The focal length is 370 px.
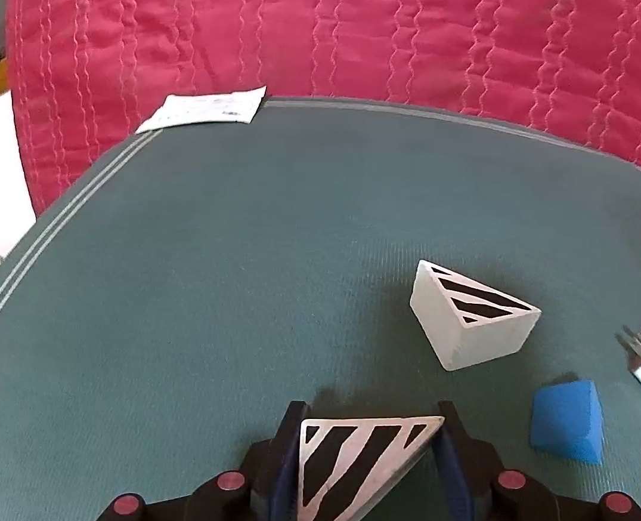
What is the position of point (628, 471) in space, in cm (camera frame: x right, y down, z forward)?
(13.4, 9.0, 9.9)

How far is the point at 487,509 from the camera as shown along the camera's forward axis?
61 millimetres

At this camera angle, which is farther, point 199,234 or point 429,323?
point 199,234

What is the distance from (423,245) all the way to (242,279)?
4.26 inches

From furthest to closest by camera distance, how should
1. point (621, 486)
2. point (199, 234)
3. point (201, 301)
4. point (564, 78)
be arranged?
point (564, 78), point (199, 234), point (201, 301), point (621, 486)

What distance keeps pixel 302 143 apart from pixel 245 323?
8.43 inches

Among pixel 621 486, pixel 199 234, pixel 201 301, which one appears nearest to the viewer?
pixel 621 486

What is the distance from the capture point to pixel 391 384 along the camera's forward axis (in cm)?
14.6

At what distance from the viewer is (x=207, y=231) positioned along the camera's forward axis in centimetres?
23.1

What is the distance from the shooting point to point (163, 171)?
0.995ft

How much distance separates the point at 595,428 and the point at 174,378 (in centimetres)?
18.2

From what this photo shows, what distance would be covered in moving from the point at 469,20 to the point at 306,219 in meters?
0.365

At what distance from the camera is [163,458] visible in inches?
4.77

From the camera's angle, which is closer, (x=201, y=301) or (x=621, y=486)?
(x=621, y=486)

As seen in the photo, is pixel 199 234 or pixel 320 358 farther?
pixel 199 234

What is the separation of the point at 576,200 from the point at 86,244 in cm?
40.6

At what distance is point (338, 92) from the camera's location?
0.458 m

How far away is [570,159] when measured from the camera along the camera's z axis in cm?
35.5

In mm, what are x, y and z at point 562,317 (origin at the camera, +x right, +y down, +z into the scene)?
(134, 28, 171)

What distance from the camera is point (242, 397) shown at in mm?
143

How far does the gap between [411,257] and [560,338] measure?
9.7cm

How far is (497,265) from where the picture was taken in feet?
0.669

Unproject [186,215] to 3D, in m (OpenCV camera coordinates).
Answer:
(-0.094, -0.034, 0.247)
